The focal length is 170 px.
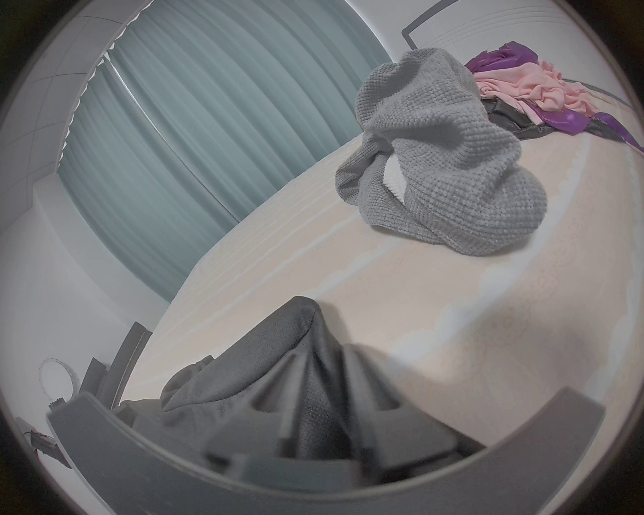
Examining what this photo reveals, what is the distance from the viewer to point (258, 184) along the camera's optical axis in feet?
3.94

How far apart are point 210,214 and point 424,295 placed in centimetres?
159.8

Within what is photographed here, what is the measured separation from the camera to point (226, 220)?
4.349ft

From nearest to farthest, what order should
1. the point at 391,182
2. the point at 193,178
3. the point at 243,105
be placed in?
the point at 391,182 → the point at 243,105 → the point at 193,178

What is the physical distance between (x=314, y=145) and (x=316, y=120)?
176 millimetres

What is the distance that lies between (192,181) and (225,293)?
1.37 metres

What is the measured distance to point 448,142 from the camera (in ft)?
0.23

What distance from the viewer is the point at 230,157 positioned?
3.503 feet

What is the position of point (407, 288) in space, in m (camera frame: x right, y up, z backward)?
(0.052, -0.019, -0.098)

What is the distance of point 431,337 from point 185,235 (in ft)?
6.14

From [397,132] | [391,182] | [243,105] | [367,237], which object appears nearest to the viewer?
[397,132]

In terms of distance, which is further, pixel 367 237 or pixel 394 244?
pixel 367 237

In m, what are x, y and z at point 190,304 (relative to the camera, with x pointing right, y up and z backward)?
(-0.373, -0.134, -0.412)

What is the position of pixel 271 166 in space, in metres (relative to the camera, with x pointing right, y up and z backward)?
(-0.362, 0.655, -1.144)

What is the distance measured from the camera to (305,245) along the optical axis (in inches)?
8.77

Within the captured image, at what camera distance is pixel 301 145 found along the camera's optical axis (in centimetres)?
108.9

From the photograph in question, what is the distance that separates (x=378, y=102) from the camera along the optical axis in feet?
0.38

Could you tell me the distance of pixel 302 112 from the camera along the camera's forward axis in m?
0.97

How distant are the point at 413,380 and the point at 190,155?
1.62 meters

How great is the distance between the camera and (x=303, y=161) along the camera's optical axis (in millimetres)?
1150

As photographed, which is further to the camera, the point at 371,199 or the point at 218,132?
the point at 218,132

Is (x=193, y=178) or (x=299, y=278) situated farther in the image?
(x=193, y=178)

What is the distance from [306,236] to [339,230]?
0.191ft
